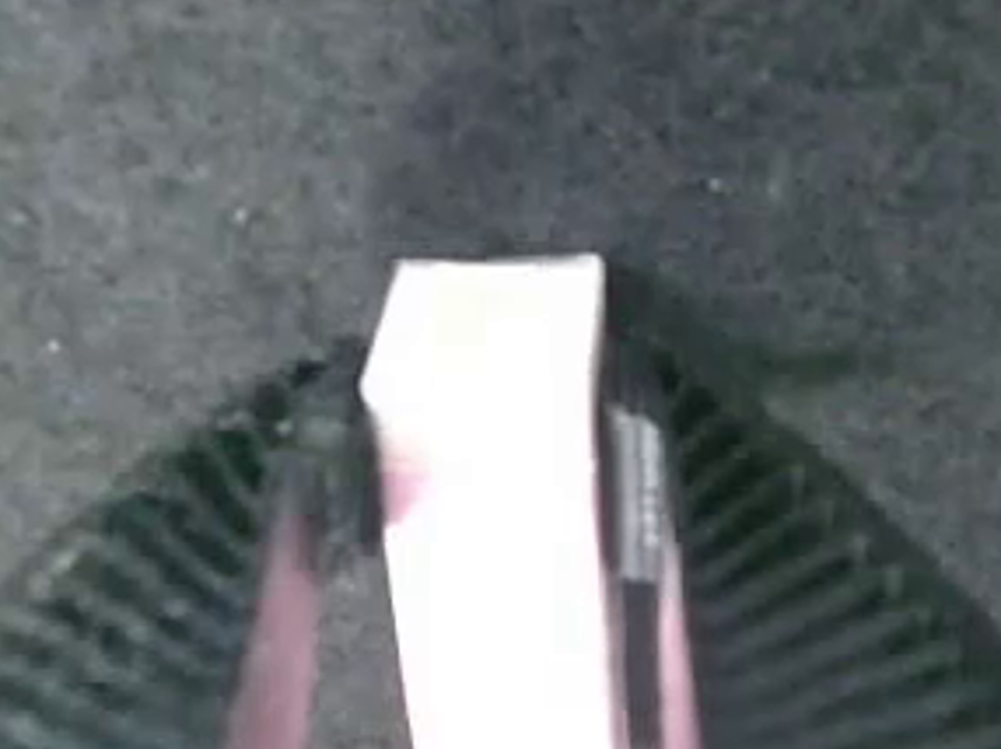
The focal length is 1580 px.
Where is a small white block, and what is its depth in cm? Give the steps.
Position in the image: (488, 663)
Opposite edges: (390, 592), (607, 584)
Apparent size = sqrt((607 - 390)^2 + (592 - 584)^2) = 217 px
Actual size ≈ 1.8 cm
Distance = focal length * actual size / apparent size = 1580 * 1.8 / 217 = 13.1 cm
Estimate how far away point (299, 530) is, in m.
0.111
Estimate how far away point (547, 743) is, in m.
0.137
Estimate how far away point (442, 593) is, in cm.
12.9
